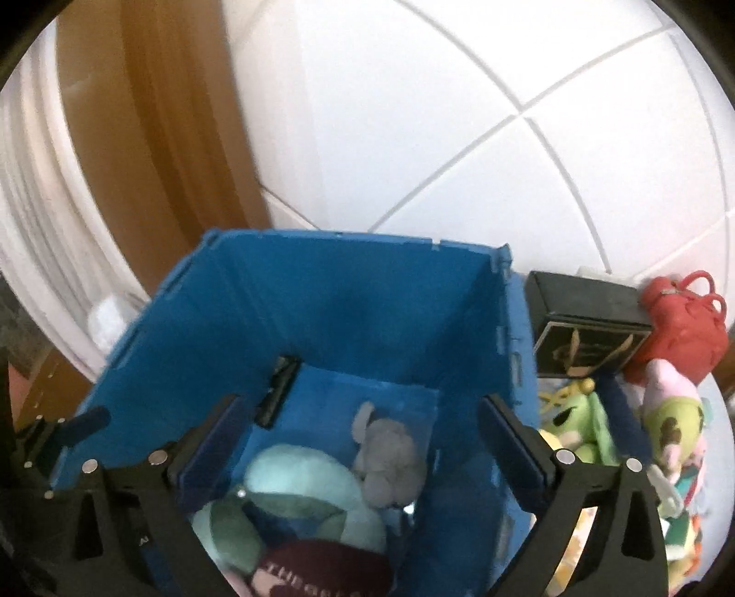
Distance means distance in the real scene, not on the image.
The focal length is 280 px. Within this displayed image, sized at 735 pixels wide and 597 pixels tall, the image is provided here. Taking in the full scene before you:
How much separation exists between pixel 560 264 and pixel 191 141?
0.68 m

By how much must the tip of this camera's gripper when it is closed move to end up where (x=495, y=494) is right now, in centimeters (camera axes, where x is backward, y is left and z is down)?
(-1.1, -8.5, 8.1)

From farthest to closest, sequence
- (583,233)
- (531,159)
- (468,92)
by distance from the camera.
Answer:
(583,233), (531,159), (468,92)

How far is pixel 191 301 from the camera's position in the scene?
0.33 metres

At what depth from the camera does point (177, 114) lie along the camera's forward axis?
0.886 feet

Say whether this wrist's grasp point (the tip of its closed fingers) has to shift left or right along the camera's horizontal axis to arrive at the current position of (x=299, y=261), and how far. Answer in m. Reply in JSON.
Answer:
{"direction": "left", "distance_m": 0.086}

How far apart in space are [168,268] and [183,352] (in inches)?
11.45

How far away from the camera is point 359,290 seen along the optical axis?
38.2 centimetres

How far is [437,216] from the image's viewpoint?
1.512 ft

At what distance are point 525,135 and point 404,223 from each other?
0.27m

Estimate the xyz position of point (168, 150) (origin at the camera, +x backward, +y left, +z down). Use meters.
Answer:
(-0.312, 0.307, -0.256)

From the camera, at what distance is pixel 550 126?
0.28 metres

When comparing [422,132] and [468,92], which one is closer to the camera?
[468,92]

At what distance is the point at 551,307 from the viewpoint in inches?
14.68

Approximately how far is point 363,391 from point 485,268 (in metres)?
0.32

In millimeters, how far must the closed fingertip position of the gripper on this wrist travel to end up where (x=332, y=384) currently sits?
408

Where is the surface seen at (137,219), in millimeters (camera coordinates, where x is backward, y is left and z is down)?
(-404, 447, -185)

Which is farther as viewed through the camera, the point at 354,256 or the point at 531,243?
the point at 531,243

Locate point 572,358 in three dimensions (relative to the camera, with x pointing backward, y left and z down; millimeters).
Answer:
(-393, -368, 81)

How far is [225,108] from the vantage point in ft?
0.99

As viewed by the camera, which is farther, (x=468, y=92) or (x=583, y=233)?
(x=583, y=233)

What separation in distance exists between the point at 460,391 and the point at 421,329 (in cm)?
11.2

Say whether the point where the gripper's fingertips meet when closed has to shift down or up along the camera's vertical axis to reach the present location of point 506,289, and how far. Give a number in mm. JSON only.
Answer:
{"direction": "up", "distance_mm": 57}

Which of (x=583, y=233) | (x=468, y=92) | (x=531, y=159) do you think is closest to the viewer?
(x=468, y=92)

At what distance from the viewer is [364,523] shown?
28.7 centimetres

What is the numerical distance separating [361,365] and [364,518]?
0.27 m

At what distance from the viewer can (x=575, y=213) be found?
0.37 meters
